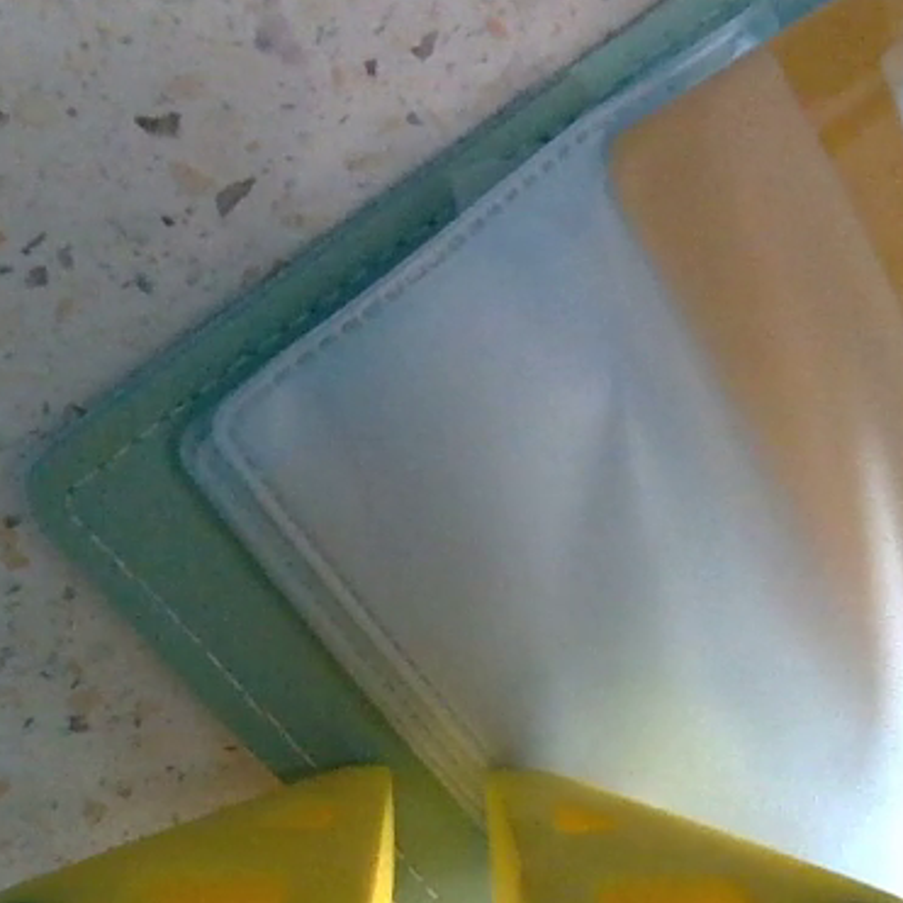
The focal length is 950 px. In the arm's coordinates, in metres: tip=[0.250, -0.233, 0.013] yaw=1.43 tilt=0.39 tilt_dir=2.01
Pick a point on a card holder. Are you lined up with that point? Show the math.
Card holder: pixel (137, 519)
Spot straight below the gripper: (438, 806)
Gap right in the picture ≈ -0.026 m
Gap up in the picture ≈ 0.032 m
Picture right, in the arm's axes = (cos(yaw), sin(yaw)) = (cos(1.43), sin(1.43)) = (0.140, 0.990)
Picture up, in the arm's axes = (-sin(yaw), cos(yaw)) = (-0.990, 0.140)
Move = gap right * picture right + gap up * picture up = -0.026 * (0.140, 0.990) + 0.032 * (-0.990, 0.140) = (-0.035, -0.021) m
Goal = tip + move = (0.250, -0.233) + (-0.035, -0.021) = (0.215, -0.254) m
Length of the move = sqrt((-0.035)^2 + (-0.021)^2) = 0.041 m
Lined up (within 0.02 m)? 0.041 >= 0.02, so no
